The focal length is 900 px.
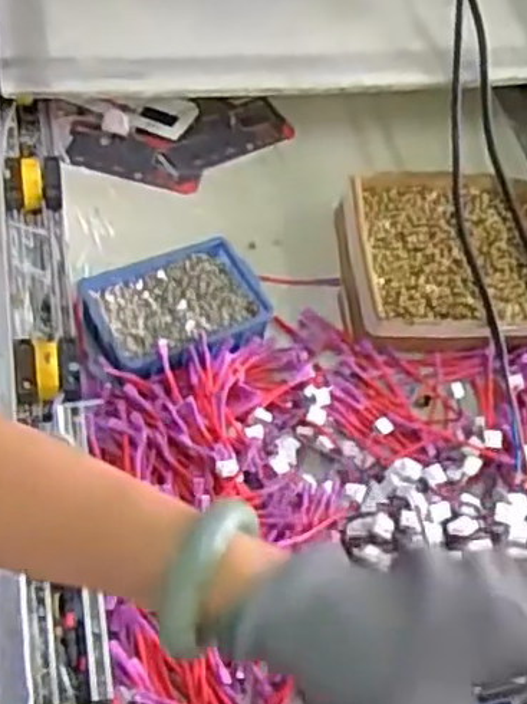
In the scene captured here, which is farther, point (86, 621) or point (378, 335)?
point (378, 335)

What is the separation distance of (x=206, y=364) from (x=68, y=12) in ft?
1.503

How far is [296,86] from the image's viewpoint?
0.939 metres

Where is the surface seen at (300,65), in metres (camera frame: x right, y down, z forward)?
(0.036, -0.296, 0.965)

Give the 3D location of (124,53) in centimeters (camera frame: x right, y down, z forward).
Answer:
(-14.6, -30.8, 94.5)

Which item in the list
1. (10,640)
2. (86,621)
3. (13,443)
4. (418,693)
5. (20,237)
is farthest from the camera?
(20,237)

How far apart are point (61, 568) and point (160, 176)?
0.608 metres

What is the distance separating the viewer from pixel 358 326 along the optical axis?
2.679 feet

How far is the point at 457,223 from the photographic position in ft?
2.971

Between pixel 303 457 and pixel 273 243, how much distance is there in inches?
9.94

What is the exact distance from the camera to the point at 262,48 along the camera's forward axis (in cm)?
97.7

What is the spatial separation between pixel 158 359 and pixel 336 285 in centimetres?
22.2

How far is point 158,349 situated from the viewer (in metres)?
0.734

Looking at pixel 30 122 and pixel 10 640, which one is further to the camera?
pixel 30 122

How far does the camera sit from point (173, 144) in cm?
96.7

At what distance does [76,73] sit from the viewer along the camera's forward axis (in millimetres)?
909

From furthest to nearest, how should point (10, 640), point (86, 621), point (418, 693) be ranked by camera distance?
point (86, 621)
point (10, 640)
point (418, 693)

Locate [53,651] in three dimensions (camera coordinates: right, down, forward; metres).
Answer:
(-0.144, 0.205, 0.591)

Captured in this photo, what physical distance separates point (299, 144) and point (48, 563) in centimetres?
70.6

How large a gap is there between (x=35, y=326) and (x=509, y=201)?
48.4 cm

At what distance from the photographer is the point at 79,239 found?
2.812 ft

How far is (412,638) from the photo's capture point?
32.5 cm

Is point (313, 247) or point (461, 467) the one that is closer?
point (461, 467)
